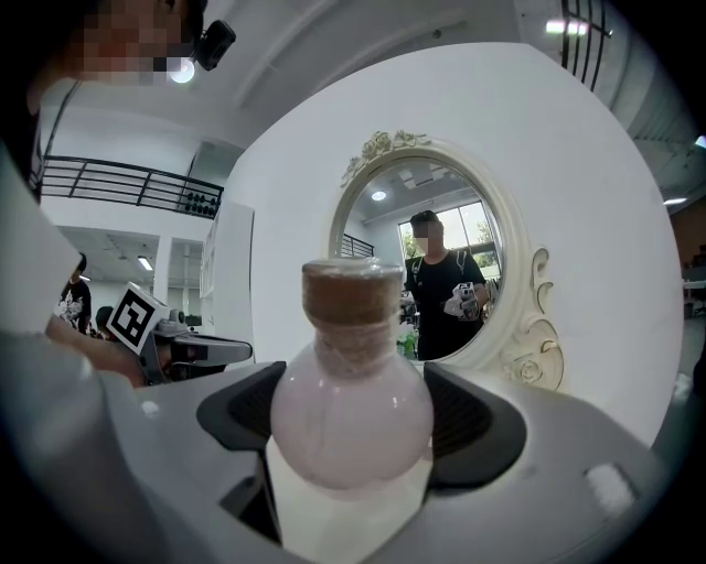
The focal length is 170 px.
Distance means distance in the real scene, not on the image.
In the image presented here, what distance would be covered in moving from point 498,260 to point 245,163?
2.654m

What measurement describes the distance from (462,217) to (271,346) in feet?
3.279

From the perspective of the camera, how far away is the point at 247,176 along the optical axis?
1443 mm

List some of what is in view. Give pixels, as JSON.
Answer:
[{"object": "cork", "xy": [351, 292]}, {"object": "bottle", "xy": [351, 414]}]

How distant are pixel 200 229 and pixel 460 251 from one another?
3.636 m

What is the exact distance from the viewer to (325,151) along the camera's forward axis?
60.6 cm

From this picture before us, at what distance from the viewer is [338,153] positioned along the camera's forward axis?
0.554m

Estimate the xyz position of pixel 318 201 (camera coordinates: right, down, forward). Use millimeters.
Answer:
(-136, -323, 612)

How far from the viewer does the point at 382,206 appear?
46.1 centimetres

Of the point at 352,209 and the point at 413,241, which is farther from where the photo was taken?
the point at 352,209

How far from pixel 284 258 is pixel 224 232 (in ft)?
2.079

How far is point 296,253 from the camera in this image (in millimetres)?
688

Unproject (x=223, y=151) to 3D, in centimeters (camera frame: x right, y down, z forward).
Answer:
(-304.5, -310.2, 272.2)

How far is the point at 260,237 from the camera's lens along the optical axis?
99.5cm

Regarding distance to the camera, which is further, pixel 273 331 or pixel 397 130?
pixel 273 331

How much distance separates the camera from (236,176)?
73.74 inches

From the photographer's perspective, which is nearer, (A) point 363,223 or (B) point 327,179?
(A) point 363,223

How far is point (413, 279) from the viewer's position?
15.81 inches
